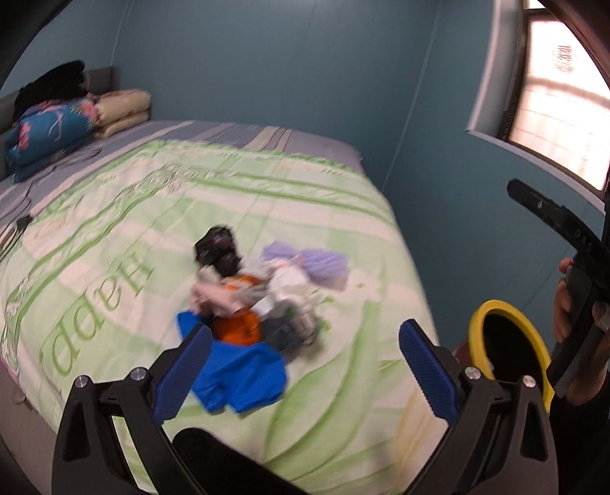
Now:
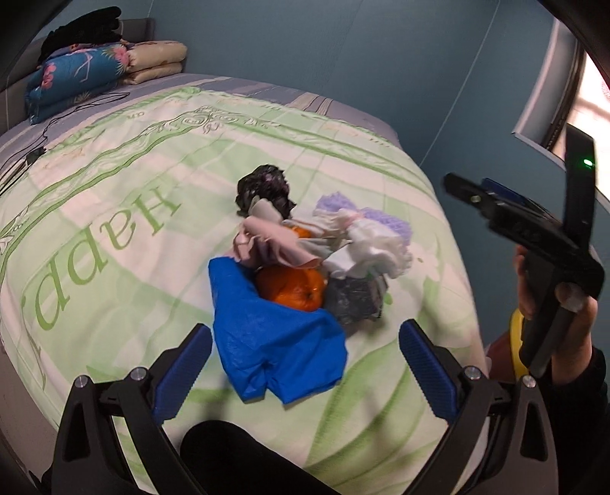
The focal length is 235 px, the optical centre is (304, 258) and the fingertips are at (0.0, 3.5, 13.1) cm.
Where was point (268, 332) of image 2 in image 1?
[218, 363]
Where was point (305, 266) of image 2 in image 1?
[235, 315]
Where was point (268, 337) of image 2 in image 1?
[218, 366]
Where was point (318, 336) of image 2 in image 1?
[257, 363]
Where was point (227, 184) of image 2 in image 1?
[189, 244]
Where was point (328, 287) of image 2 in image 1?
[262, 326]
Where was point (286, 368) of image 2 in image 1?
[235, 388]
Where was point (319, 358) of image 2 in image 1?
[262, 379]
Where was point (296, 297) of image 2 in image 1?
[239, 336]
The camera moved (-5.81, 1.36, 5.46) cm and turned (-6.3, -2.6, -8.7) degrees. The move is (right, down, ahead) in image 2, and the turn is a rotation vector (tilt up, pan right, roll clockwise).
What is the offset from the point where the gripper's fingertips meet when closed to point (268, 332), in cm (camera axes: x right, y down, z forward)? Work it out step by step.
Match in image 1: (218, 363)
Lens distortion: too large to triangulate
Depth by eye ≈ 14.3 cm
Right of the camera ≈ -2.3 cm
Down from the camera ≈ 4.7 cm
Offset = (right, down, depth) − fingertips = (-2.3, 4.7, 14.3) − (0.0, 3.5, 13.1) = (-2.3, 1.2, 1.2) cm
Would the fingertips close on that exact spot? maybe
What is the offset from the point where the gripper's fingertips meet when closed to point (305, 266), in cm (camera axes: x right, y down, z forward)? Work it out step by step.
Match in image 1: (235, 315)
Lens distortion: too large to triangulate
Depth by eye ≈ 15.4 cm
Right of the camera = (x − centre x) × depth ÷ focal length = (305 − 304) × 15.4 ÷ 235 = 0.1 cm
Down from the camera = (y − centre y) × depth ÷ focal length = (266 − 258) × 15.4 ÷ 235 = 0.5 cm
Offset = (right, down, depth) − fingertips = (0.1, 0.5, 15.4) − (0.0, 3.5, 13.1) = (0.1, -3.0, 2.3) cm
Would the fingertips close on that exact spot? no
